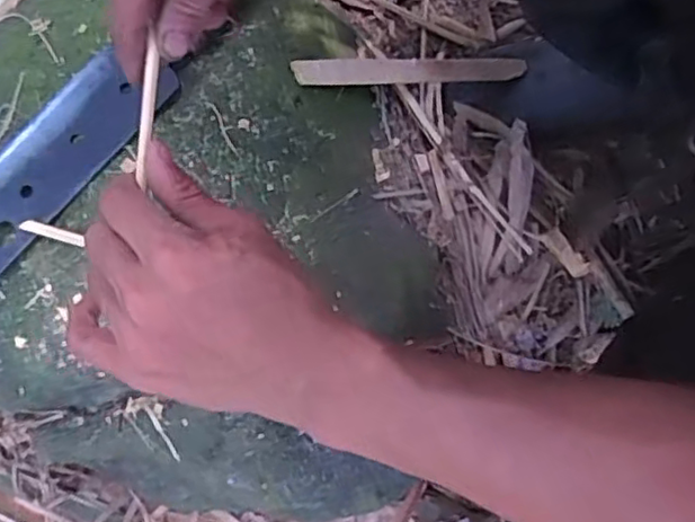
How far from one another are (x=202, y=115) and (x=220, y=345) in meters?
0.264

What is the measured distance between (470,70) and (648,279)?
0.850ft

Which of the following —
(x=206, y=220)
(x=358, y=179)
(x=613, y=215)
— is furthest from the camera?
(x=613, y=215)

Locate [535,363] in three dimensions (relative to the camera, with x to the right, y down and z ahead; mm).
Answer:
(169, 91, 652)

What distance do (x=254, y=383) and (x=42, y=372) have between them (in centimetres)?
26.1

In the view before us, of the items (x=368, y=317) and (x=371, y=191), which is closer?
(x=368, y=317)

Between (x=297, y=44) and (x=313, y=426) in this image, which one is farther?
(x=297, y=44)

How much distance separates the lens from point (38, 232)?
49.8 centimetres

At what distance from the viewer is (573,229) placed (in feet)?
2.118

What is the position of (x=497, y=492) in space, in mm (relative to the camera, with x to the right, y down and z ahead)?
(64, 98, 314)

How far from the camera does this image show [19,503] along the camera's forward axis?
750 millimetres

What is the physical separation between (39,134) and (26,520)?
1.509 ft

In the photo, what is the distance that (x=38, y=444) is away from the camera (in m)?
0.644

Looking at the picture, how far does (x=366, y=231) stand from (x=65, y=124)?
9.68 inches

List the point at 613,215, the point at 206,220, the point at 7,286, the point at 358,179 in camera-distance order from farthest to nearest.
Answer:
the point at 613,215, the point at 358,179, the point at 7,286, the point at 206,220

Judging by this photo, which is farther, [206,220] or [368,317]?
[368,317]

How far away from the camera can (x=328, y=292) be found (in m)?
0.522

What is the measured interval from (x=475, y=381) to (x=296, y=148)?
290mm

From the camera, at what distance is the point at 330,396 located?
1.032 ft

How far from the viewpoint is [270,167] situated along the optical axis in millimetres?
533

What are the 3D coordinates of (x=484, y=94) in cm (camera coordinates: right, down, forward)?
(12.9, -15.7, 65.3)

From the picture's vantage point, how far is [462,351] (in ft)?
2.088

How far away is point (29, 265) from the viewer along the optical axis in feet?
1.680
